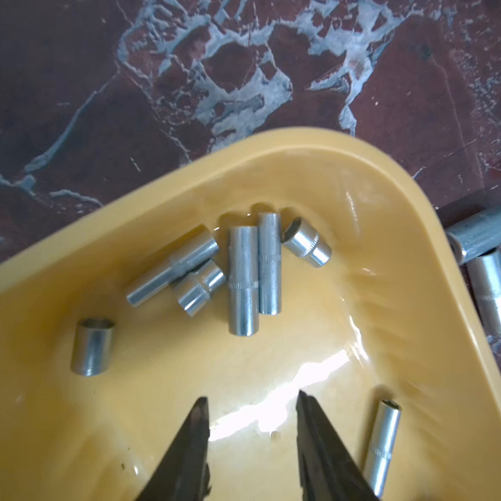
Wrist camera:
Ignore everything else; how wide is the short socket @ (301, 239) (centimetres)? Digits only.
1.5
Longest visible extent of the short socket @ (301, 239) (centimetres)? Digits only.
2.5
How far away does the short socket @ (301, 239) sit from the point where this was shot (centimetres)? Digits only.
13.4
